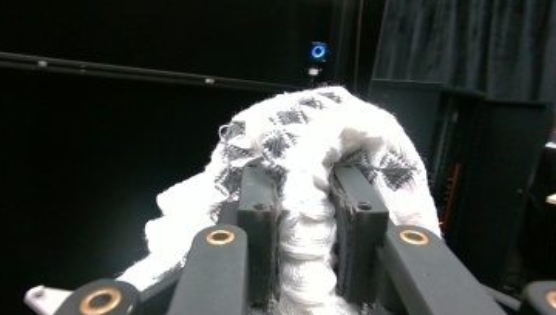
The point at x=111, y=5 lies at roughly 41 in from the camera.
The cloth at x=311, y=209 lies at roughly 3 in from the camera.
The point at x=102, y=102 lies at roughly 43 in from the camera.
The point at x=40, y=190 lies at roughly 40 in from the camera.
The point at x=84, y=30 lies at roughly 40 in from the camera.
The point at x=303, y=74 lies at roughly 65 in from the camera.
